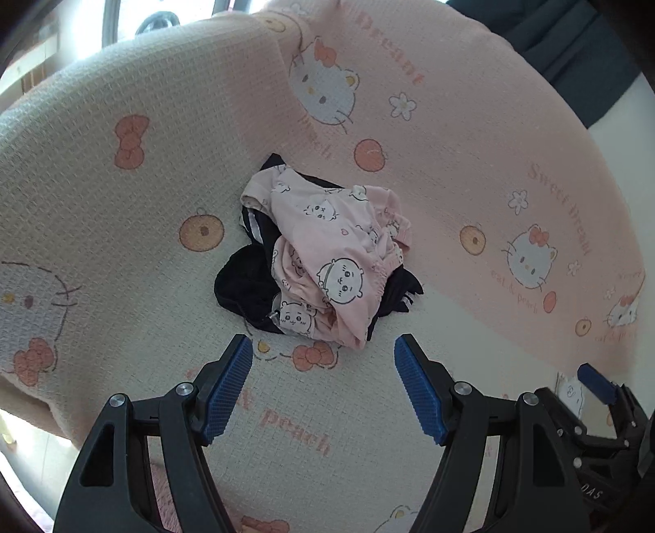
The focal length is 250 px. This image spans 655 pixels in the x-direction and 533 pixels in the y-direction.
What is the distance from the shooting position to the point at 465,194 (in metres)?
0.445

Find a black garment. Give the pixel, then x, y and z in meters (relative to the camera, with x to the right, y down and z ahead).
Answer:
(246,287), at (-0.083, 0.015, 0.259)

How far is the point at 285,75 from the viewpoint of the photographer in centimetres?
29.0

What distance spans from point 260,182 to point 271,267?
0.119 m

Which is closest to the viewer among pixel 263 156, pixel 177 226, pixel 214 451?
pixel 214 451

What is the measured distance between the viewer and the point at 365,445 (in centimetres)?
23.6

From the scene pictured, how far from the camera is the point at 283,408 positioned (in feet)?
0.757

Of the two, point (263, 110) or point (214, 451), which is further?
point (263, 110)

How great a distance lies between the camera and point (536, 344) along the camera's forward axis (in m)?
0.433

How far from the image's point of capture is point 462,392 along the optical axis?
69 mm

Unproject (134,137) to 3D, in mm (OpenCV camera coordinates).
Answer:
(-172, -123, 154)

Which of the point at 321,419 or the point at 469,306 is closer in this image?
the point at 321,419

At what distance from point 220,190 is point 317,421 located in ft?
0.997

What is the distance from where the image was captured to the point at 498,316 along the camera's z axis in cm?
41.7

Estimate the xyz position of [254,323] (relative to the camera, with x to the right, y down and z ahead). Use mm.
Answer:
(-74, 53, 257)

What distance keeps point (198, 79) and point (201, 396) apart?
28.7 centimetres

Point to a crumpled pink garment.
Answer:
(328, 250)

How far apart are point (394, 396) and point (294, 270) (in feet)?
0.637

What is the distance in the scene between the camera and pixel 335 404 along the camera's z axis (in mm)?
251
